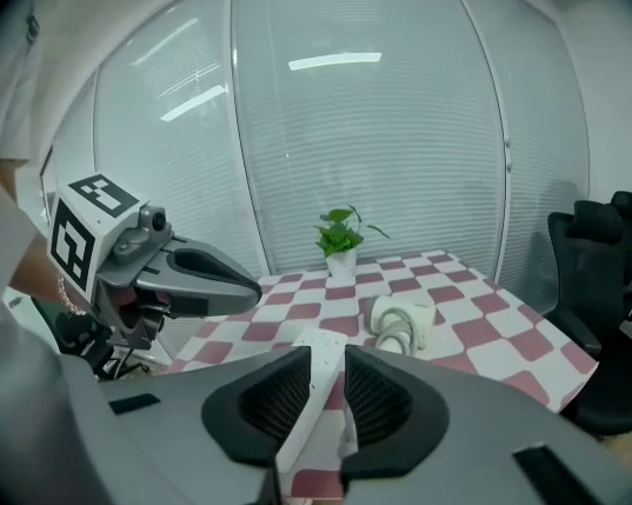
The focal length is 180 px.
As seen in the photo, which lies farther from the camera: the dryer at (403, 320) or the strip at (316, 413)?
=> the dryer
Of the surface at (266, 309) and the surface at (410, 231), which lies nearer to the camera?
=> the surface at (266, 309)
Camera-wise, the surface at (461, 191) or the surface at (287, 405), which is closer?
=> the surface at (287, 405)
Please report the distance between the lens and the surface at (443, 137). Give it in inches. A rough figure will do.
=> 20 in
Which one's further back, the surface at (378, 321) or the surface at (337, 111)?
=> the surface at (337, 111)
